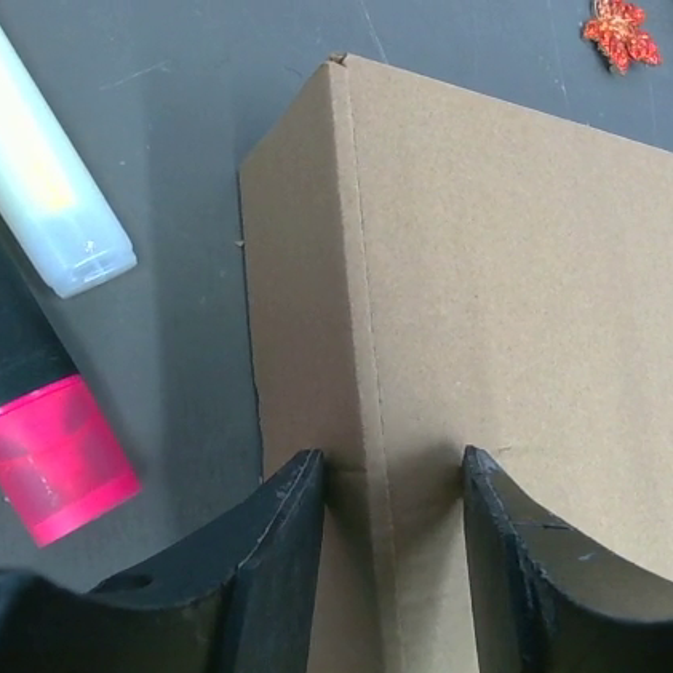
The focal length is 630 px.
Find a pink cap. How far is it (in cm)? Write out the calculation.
Pixel: (55, 461)
Edge pixels: (19, 397), (88, 521)
Span in pixels = sqrt((88 - 19)**2 + (521 - 397)**2) = 142 px
Real span ~ 3.2 cm
Depth = focal length * real span / span in pixels = 630 * 3.2 / 142 = 14.2 cm
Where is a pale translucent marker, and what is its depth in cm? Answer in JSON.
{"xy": [3, 128], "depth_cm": 14.6}
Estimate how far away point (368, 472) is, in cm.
13.3
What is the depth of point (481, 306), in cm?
15.7
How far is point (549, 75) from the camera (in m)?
0.282
